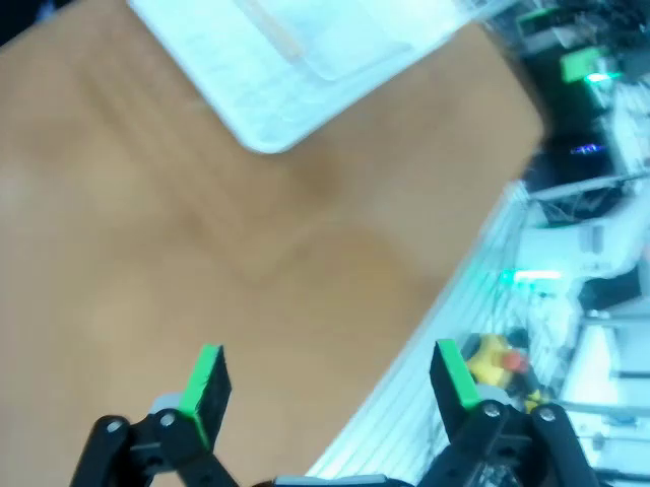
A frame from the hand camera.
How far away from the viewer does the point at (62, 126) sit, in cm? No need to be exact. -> 27
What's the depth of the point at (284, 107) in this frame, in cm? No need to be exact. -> 39
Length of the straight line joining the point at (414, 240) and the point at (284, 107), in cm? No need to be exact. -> 23
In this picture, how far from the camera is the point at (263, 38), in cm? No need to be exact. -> 39
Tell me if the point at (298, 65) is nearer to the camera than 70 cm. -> yes
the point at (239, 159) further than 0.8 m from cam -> no
